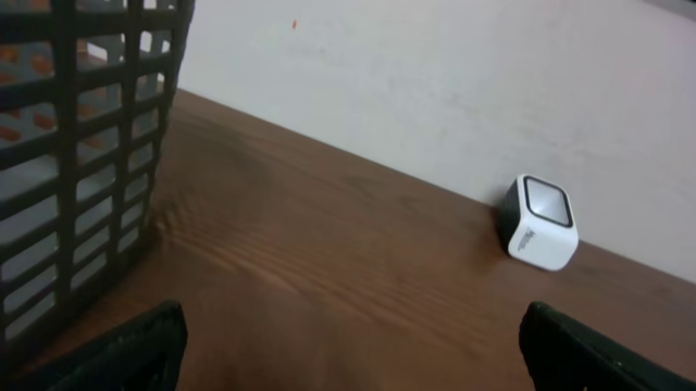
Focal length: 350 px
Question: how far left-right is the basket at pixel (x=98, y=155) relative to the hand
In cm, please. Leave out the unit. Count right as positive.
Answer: -12.7

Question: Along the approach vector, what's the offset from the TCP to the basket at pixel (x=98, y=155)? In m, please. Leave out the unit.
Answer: 0.096

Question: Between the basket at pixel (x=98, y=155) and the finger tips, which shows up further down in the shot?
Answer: the finger tips

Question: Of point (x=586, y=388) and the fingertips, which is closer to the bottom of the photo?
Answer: point (x=586, y=388)

